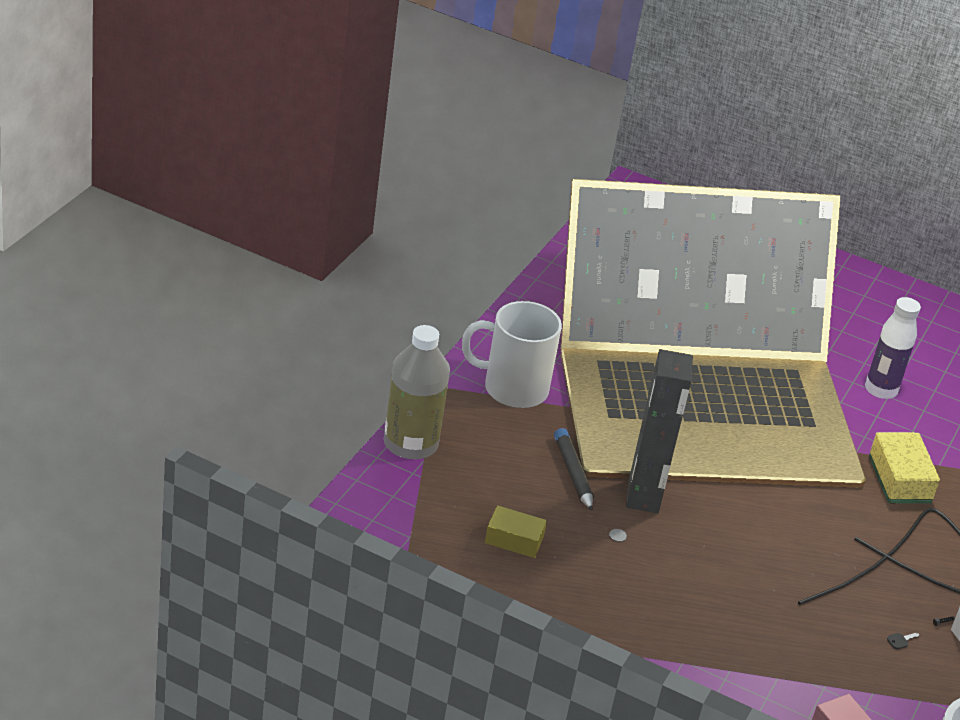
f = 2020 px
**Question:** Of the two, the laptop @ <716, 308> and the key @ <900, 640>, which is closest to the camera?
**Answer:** The key.

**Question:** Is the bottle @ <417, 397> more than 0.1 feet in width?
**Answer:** Yes.

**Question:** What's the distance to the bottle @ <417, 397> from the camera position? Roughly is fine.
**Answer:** 8 feet.

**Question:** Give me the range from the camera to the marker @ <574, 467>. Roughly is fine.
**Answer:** 8 feet.

